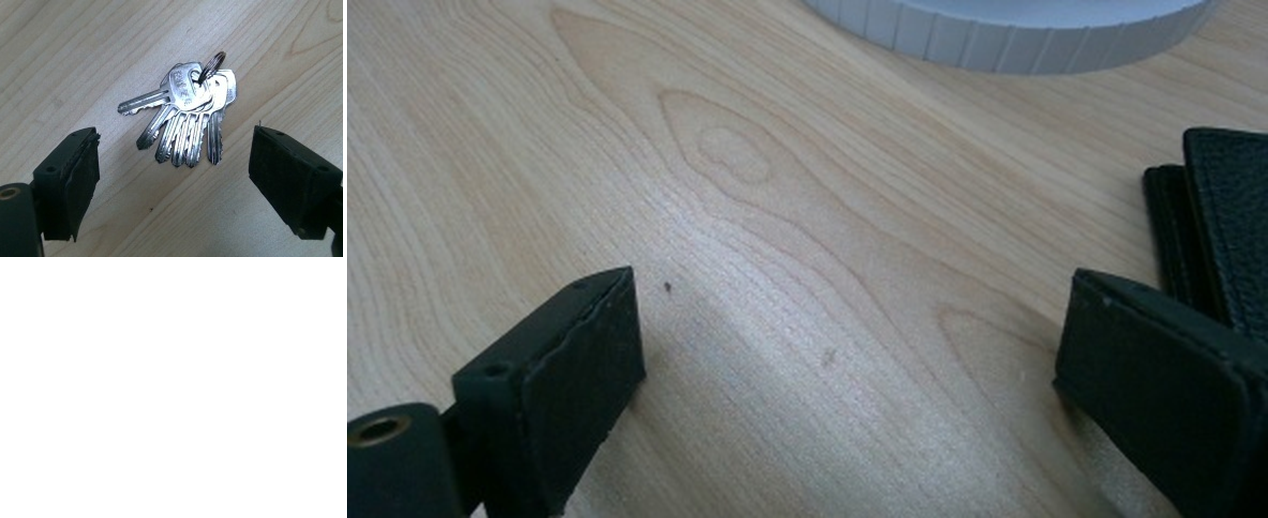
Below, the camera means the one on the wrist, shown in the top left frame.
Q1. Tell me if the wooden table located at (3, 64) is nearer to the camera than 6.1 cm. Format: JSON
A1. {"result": false}

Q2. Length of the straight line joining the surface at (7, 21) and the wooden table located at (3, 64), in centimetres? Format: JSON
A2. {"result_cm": 2.6}

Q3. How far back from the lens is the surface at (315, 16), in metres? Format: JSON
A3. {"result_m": 0.136}

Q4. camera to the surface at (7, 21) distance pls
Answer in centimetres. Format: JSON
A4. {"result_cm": 13.0}

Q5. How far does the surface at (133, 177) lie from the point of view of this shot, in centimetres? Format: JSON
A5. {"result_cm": 13.0}

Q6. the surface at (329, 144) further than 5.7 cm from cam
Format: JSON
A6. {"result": true}

